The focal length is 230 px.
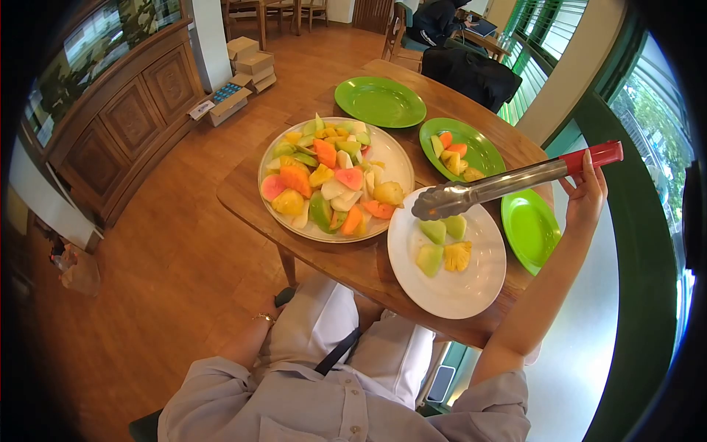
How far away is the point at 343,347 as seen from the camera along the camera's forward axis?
0.434 m

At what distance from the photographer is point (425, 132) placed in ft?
1.447

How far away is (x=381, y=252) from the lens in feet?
1.109

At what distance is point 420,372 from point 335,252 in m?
0.393

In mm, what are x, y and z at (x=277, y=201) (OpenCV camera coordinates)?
(-113, -24, 315)

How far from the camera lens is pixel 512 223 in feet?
1.234

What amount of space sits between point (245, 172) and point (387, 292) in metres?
0.316

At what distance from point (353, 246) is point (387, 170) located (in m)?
0.155

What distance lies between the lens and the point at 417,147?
0.451m

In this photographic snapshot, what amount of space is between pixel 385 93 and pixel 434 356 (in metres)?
0.906

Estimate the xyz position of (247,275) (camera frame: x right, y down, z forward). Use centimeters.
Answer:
(-52.9, 27.9, 100.4)

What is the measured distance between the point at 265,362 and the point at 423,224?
0.411 m

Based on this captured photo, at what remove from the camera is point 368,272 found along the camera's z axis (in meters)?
0.318

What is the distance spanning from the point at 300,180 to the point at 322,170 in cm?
3.5

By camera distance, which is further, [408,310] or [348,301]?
[348,301]

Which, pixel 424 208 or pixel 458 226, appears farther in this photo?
pixel 458 226

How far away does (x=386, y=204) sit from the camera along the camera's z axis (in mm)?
333

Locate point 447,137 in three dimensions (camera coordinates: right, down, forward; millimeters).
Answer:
(206, -180, 452)

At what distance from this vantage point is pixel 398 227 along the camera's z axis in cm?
32.3

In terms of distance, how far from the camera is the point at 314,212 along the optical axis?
316 mm

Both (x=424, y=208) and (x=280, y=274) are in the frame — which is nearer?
(x=424, y=208)

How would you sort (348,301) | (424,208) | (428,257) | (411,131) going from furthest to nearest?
(348,301), (411,131), (428,257), (424,208)

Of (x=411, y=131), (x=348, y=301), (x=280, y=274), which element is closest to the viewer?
(x=411, y=131)
